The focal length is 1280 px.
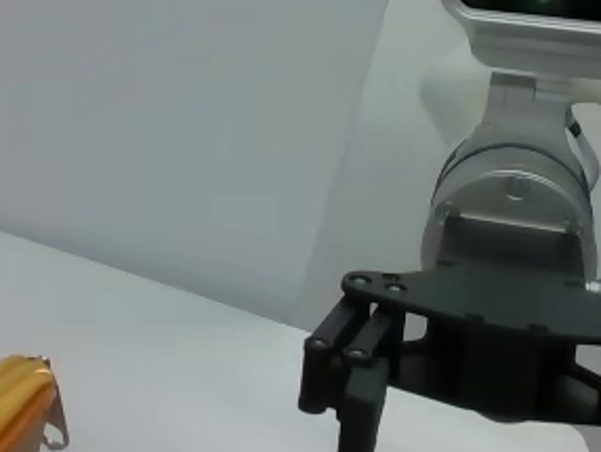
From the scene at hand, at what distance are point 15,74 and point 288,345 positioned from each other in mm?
285

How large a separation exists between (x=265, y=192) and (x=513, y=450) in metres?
0.26

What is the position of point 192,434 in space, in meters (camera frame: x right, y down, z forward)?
(-0.056, 0.108, 0.672)

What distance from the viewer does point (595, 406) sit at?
0.43 metres

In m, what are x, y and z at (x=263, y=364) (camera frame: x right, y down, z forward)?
(-0.024, 0.087, 0.818)

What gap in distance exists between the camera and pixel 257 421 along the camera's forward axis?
2.358 ft

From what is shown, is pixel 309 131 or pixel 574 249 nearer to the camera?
pixel 574 249

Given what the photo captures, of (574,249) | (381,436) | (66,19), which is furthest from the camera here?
(66,19)

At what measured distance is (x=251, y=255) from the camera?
0.94 m

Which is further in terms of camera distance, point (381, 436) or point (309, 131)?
point (309, 131)

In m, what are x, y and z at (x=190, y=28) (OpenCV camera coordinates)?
(-0.080, -0.143, 0.918)

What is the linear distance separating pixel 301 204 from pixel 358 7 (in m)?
0.15

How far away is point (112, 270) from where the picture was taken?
93.1 cm

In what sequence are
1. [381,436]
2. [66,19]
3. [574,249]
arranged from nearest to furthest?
[574,249] < [381,436] < [66,19]

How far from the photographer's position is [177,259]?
0.95 metres

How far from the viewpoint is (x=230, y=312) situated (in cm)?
91.4

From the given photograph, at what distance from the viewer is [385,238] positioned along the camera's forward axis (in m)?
1.51

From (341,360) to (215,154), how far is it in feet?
1.68

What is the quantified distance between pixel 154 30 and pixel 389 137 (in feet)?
1.95

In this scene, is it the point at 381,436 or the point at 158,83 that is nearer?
the point at 381,436

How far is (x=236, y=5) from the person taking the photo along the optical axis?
2.996 feet

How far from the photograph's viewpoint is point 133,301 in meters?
0.86

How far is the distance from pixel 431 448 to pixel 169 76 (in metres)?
0.33
